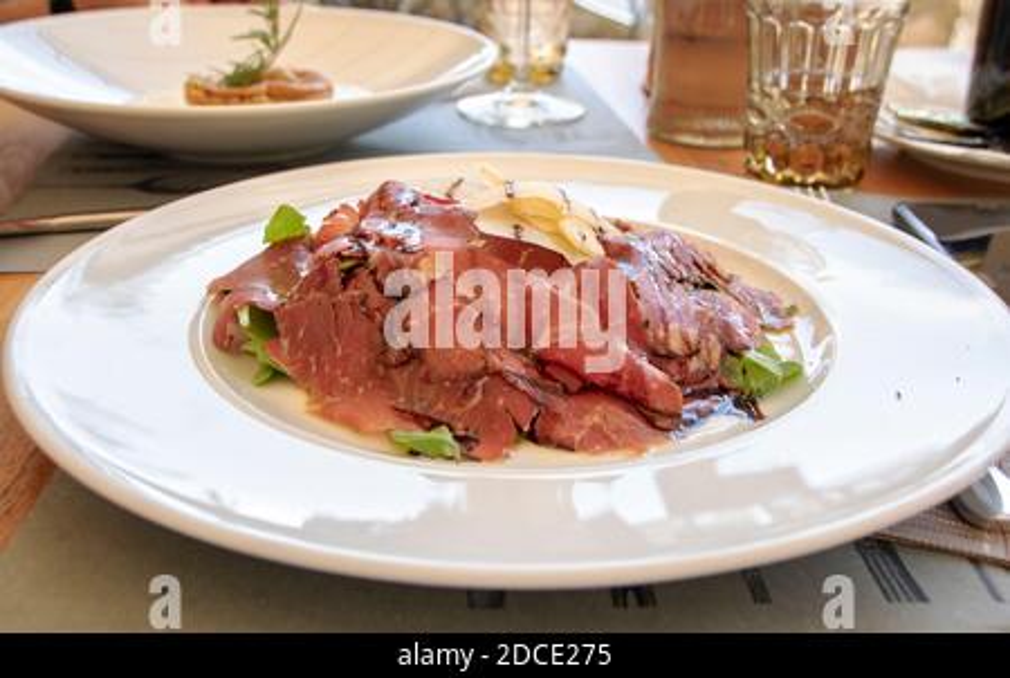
I'd like the real length of the food on background plate seen at (501, 380), please.
A: 18.2 cm
B: 12.8 cm
Answer: A
distance from the sprig of greens seen at (259, 342) to the food on background plate seen at (501, 380)?
A: 5.8 cm
B: 4.1 cm
C: 8.2 cm
Answer: C
